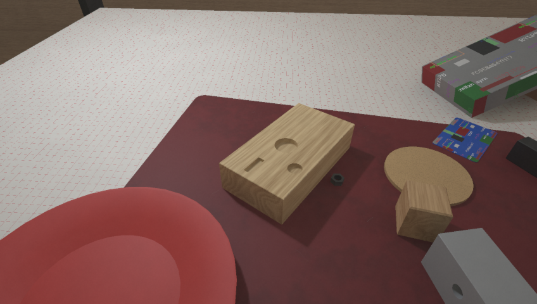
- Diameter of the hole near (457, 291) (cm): 1.0 cm
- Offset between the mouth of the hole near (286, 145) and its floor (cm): 0.6 cm
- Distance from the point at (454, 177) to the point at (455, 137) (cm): 8.8 cm
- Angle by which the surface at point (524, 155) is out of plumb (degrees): 0°
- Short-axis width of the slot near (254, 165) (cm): 0.8 cm
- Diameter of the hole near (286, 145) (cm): 2.5 cm
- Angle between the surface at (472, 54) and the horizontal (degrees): 19°
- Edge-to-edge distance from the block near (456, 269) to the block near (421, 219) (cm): 1.4 cm
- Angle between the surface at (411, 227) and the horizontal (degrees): 90°
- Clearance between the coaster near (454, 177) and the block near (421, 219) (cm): 1.3 cm
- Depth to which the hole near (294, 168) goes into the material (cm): 0.5 cm
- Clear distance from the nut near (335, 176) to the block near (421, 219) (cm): 5.8 cm
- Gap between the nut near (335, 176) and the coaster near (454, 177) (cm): 5.1 cm
